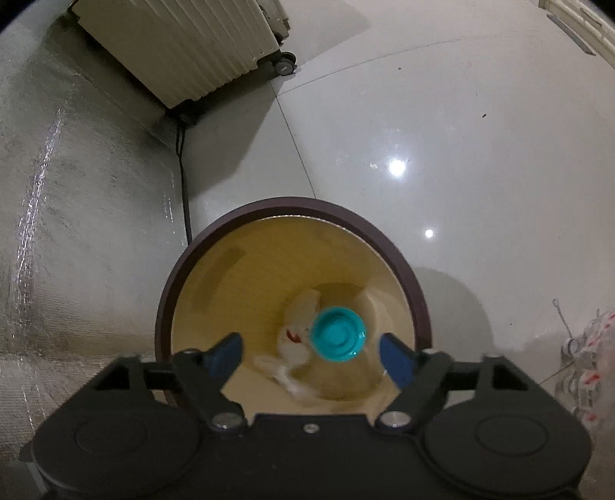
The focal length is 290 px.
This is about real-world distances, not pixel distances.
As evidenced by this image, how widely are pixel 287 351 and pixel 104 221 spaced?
0.359m

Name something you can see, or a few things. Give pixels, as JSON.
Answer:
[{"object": "teal lid", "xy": [338, 334]}]

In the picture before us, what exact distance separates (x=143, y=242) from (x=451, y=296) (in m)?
0.527

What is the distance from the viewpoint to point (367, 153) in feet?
1.727

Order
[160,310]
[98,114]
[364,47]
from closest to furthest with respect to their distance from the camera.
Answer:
[160,310], [98,114], [364,47]

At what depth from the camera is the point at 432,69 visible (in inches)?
20.82

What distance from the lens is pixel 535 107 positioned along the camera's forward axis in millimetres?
434

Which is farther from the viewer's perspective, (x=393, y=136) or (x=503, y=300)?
(x=393, y=136)

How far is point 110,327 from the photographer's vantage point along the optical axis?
0.312 metres

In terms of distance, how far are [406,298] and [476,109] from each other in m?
0.540

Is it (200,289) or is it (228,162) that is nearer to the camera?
(200,289)

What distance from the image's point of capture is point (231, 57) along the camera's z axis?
0.553 meters

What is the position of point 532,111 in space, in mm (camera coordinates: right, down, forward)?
(499, -355, 435)

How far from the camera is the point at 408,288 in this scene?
0.650 feet

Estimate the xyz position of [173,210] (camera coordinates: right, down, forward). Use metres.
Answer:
(-0.296, -0.119, 0.543)

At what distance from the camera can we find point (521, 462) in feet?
0.112

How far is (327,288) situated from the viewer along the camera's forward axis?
45.7 centimetres

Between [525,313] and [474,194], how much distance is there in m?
0.231
